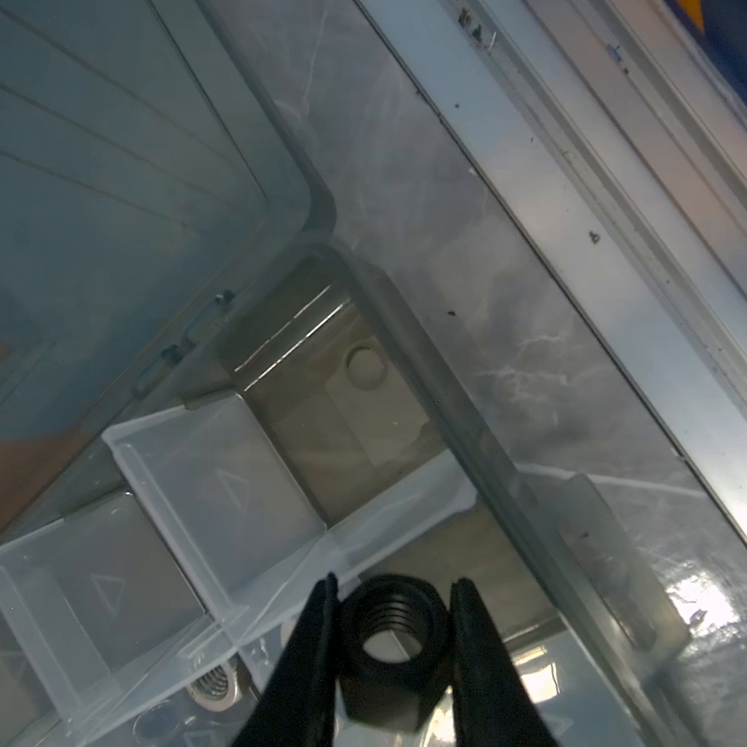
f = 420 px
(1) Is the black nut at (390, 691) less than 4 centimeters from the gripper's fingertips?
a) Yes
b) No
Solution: a
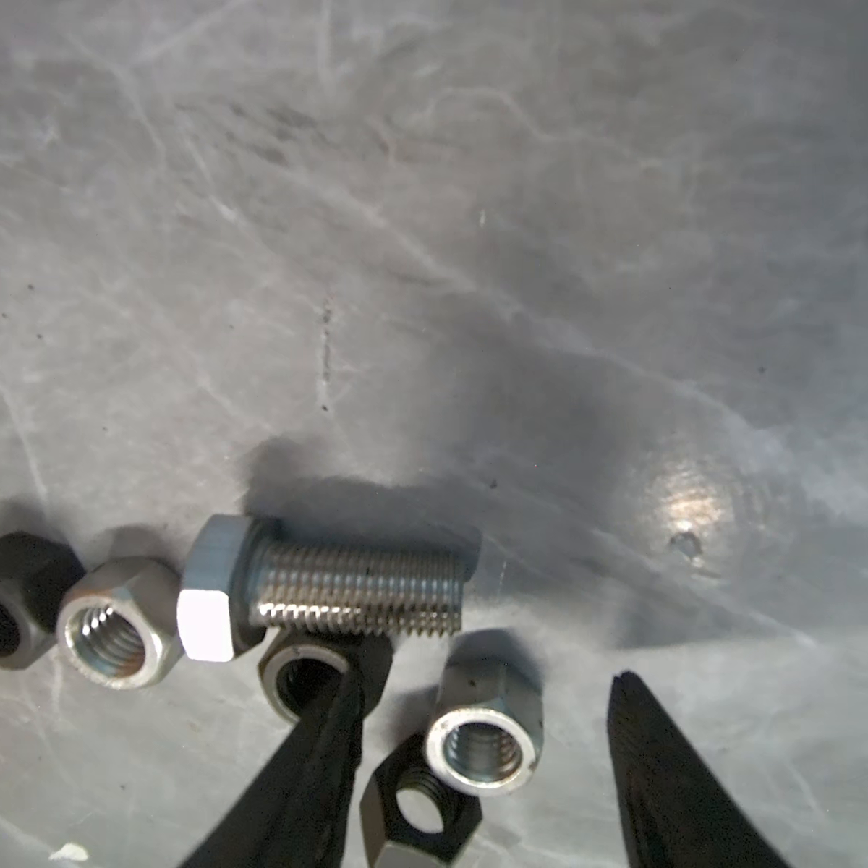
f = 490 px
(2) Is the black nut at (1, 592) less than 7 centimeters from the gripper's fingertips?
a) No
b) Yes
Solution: a
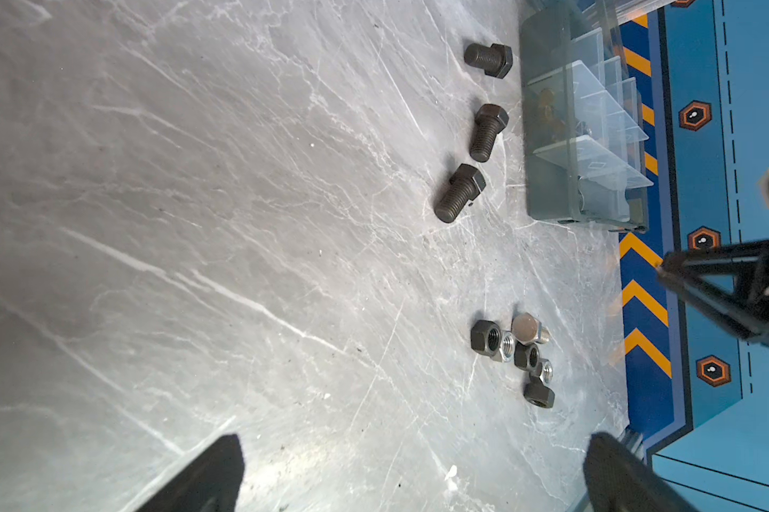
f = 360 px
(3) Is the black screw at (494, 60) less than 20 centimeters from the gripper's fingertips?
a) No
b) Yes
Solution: a
